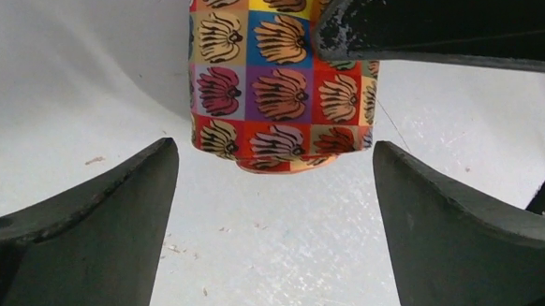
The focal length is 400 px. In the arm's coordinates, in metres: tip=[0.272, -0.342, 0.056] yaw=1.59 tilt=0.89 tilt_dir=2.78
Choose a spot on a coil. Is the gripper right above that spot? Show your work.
Coil: at (276, 62)
Going straight down, the gripper lands at: (272, 147)
Error right in the picture ≈ -0.003 m
Error up in the picture ≈ 0.031 m
Picture right, in the arm's axes = (cos(yaw), sin(yaw)) = (cos(1.59), sin(1.59)) = (-0.019, 1.000)
Picture up, in the arm's axes = (-sin(yaw), cos(yaw)) = (-1.000, -0.019)
Move = error right × picture right + error up × picture up = -0.003 × (-0.019, 1.000) + 0.031 × (-1.000, -0.019) = (-0.031, -0.004) m
Goal = tip + move = (0.272, -0.342) + (-0.031, -0.004) = (0.241, -0.346) m
Length of the move = √((-0.031)² + (-0.004)²) = 0.031 m
Lined up (within 0.02 m)? 0.031 ≥ 0.02, so no
